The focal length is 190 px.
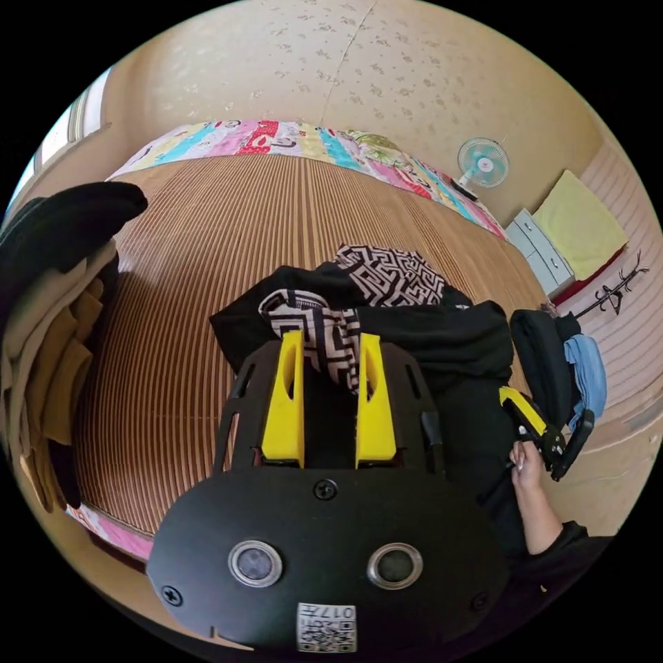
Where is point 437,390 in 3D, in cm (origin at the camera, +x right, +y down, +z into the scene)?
(12.6, 6.3, 21.6)

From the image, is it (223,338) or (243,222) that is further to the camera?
(243,222)

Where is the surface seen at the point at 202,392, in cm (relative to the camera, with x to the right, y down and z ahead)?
(-12.3, 5.0, 15.3)

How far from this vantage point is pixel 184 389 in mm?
148

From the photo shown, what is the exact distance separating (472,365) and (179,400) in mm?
360

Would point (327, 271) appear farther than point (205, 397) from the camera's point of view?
Yes

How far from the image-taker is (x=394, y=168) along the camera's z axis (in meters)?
0.664

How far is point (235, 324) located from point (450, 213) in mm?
843

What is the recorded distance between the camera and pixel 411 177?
2.216 ft

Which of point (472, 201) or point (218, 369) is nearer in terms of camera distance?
point (218, 369)

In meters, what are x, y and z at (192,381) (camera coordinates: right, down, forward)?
(-0.135, 0.040, 0.154)

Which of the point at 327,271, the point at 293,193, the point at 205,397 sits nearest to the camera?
the point at 205,397

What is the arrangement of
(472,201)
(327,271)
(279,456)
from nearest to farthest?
(279,456)
(327,271)
(472,201)

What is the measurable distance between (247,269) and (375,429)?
233mm

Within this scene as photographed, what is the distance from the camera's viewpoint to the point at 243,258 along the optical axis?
0.229m

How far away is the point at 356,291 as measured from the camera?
0.720 ft

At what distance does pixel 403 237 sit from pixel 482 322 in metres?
0.245

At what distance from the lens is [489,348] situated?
0.829 feet

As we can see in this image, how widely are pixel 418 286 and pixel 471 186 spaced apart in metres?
1.432

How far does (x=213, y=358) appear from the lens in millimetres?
169

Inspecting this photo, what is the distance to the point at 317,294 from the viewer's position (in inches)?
8.03

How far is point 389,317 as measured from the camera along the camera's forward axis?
22.5 centimetres
